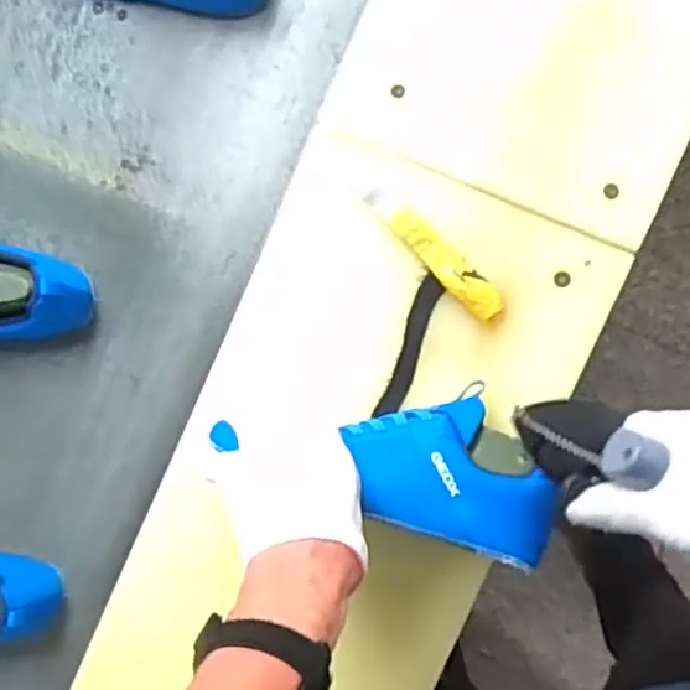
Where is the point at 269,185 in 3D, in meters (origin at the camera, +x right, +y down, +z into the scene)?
(-0.066, -0.141, 0.692)

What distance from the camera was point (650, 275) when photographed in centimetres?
128.1

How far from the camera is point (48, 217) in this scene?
718 millimetres

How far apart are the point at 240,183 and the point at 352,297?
16.9cm

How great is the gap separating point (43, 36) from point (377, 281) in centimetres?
39.7

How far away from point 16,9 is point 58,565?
50.8 cm

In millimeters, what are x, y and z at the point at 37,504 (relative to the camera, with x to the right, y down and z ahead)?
(-278, 145, 707)

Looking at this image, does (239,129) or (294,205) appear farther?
(239,129)

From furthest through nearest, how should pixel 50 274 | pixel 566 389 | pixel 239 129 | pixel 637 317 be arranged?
1. pixel 637 317
2. pixel 239 129
3. pixel 50 274
4. pixel 566 389

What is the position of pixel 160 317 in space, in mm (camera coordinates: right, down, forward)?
(-162, -24, 688)

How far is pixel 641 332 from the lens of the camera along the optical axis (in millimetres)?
1277

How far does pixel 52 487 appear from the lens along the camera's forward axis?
2.315 feet

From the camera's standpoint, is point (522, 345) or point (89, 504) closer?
point (522, 345)

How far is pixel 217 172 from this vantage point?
695 mm

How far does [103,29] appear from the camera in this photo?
715 mm

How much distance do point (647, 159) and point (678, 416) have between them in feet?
0.757

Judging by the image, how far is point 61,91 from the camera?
0.721 m

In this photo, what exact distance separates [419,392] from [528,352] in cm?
8.8

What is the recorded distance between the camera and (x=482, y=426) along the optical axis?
21.80 inches

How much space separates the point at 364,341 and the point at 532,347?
0.418 ft

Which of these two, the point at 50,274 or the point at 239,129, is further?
the point at 239,129

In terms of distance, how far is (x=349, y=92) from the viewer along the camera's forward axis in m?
0.625

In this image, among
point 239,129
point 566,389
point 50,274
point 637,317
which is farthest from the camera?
point 637,317
